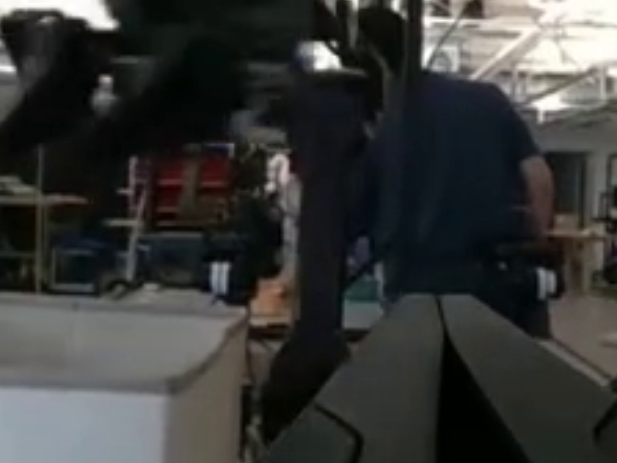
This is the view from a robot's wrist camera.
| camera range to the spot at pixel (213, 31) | 0.42 metres. |
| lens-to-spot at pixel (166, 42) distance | 0.42 metres. |
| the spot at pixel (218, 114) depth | 0.42 metres. |
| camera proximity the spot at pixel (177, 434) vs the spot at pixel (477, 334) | The spot at pixel (477, 334). |
